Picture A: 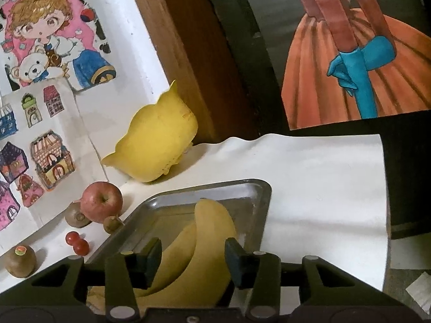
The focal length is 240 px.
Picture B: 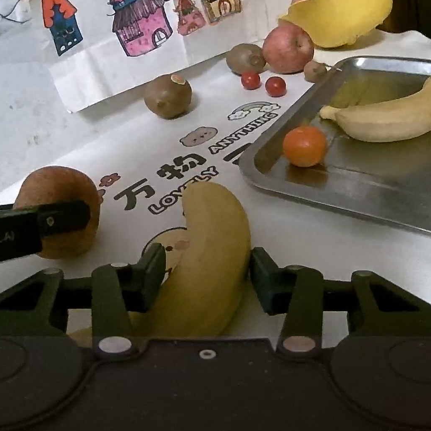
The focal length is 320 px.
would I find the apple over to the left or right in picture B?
right
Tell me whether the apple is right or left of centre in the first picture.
left
